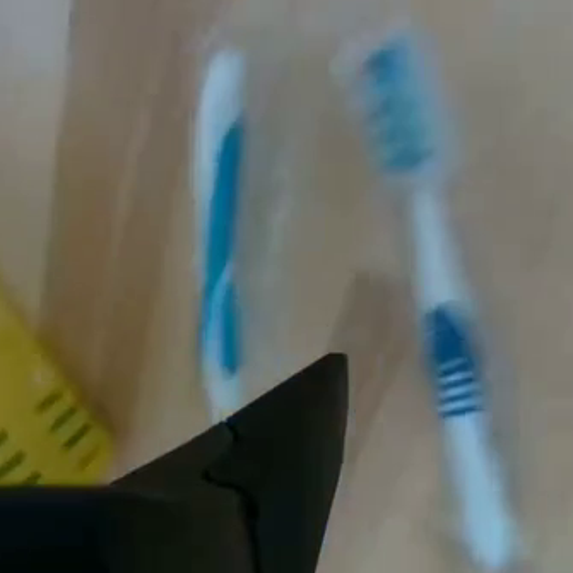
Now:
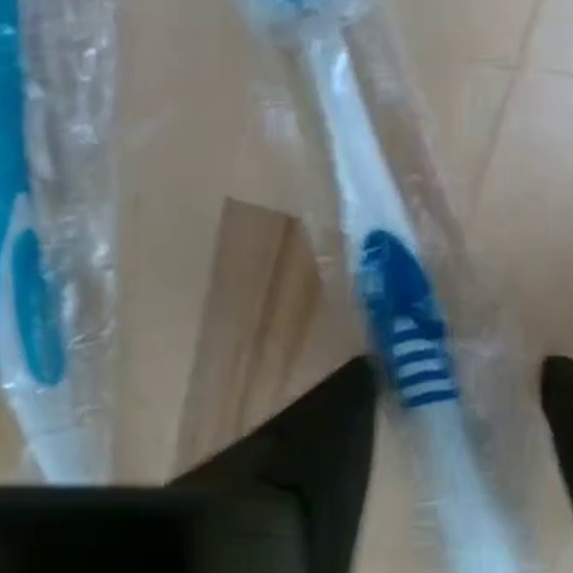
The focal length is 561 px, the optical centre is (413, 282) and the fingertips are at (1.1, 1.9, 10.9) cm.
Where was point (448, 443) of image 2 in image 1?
[474, 437]
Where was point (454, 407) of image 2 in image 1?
[479, 416]
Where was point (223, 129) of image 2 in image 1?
[360, 232]
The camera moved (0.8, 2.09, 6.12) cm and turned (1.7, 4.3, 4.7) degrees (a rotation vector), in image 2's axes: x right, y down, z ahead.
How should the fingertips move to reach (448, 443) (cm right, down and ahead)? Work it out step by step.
In image 1: (474, 437)
Lens distortion: small
Corrected for the turn = (474, 437) rotated by (-1.7, -4.3, -4.7) degrees = (445, 450)
Shift in y = 450 - 443 = 7 px, too small to triangulate
Depth ≈ 10.8 cm
Right of the camera = (x - centre x) * depth / focal length = (448 - 413) * 10.8 / 561 = 0.7 cm
Down from the camera = (y - centre y) * depth / focal length = (443 - 282) * 10.8 / 561 = 3.1 cm
From the fingertips = (right, down, depth) - fingertips = (0.7, 3.1, 10.8) - (1.1, 1.9, 10.9) = (-0.4, 1.2, -0.1) cm
Between the fingers? maybe
